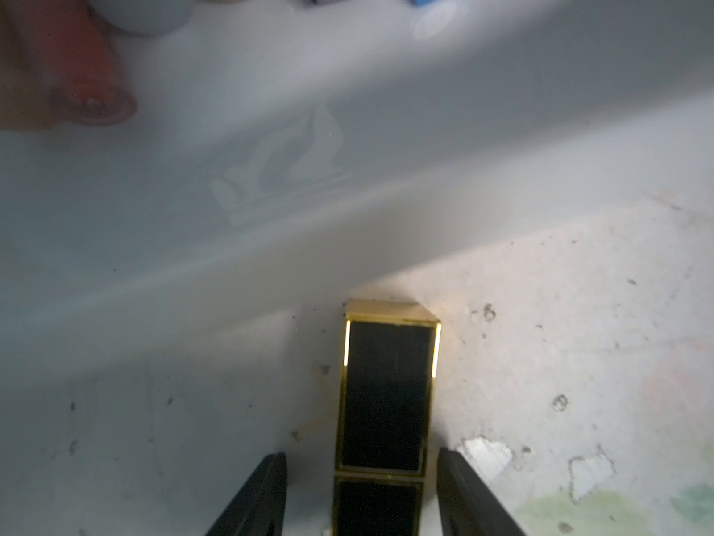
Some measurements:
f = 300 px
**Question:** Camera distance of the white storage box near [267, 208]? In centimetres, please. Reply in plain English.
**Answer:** In this image, the depth of the white storage box near [267, 208] is roughly 8.7cm.

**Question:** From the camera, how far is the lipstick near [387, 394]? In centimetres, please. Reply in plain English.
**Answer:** Along the camera's viewing axis, the lipstick near [387, 394] is 7.2cm out.

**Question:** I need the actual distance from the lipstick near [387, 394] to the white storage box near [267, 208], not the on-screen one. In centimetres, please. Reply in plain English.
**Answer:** Measured in 3D, the distance from the lipstick near [387, 394] to the white storage box near [267, 208] is 5.7cm.

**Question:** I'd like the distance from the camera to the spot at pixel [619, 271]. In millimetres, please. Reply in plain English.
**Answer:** In camera coordinates, the spot at pixel [619, 271] has a depth of 86mm.

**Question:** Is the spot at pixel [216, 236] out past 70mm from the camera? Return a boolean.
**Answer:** true

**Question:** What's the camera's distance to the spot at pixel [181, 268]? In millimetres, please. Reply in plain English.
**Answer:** Looking through the camera, the spot at pixel [181, 268] is about 89mm away.

